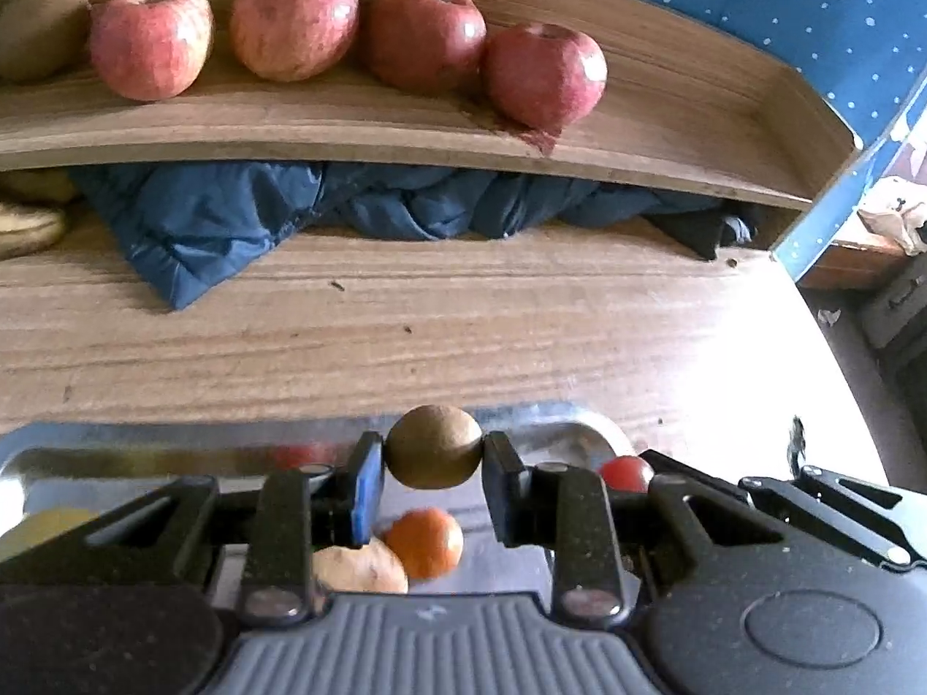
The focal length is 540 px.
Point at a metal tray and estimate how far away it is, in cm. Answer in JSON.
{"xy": [12, 459], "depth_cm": 16.8}
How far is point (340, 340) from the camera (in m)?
0.262
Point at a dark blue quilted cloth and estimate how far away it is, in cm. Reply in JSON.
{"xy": [296, 210], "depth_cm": 26.5}
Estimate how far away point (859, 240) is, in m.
1.303
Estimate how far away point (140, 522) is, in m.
0.076
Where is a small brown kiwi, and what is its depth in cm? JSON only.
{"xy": [433, 446], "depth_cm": 13.6}
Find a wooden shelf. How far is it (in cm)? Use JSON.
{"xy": [311, 137], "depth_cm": 24.1}
